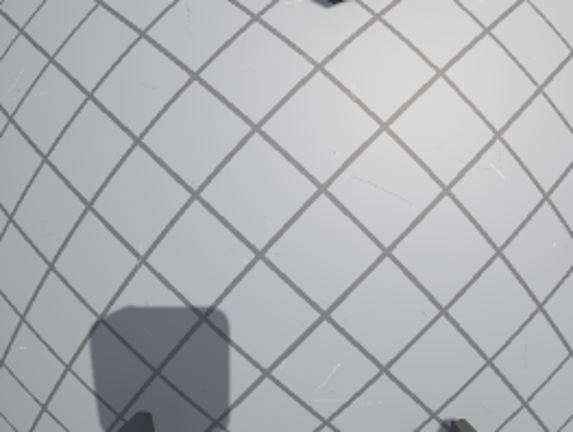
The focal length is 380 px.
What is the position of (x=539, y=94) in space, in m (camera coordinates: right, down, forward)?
(0.090, -0.049, 0.114)

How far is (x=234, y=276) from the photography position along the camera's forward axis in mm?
120

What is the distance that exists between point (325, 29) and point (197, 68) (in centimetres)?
4.4

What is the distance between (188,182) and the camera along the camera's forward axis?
0.120 metres

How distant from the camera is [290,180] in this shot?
119mm

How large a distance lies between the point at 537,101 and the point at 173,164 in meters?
0.128

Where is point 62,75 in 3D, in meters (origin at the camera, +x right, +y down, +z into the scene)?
(-0.085, -0.057, 0.123)

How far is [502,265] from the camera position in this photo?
11.5cm

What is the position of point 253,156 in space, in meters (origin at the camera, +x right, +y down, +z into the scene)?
(-0.010, -0.019, 0.119)

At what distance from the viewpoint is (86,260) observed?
123 mm

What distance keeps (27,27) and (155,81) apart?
7.5 centimetres

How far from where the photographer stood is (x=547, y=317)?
114 mm

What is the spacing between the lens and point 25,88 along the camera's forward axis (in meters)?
0.124

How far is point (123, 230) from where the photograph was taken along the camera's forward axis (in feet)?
0.400

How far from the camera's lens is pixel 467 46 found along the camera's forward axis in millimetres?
115
